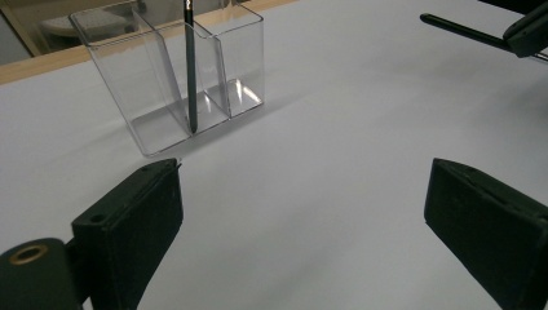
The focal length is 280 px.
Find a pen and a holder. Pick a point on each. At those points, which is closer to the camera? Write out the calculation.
Pen: at (189, 40), depth ≈ 19.6 cm
Holder: at (119, 45), depth ≈ 17.1 cm
Depths: 17.1 < 19.6
Closer to the camera: holder
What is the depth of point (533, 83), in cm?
31.5
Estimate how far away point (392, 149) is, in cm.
24.7
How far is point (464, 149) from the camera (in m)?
0.247
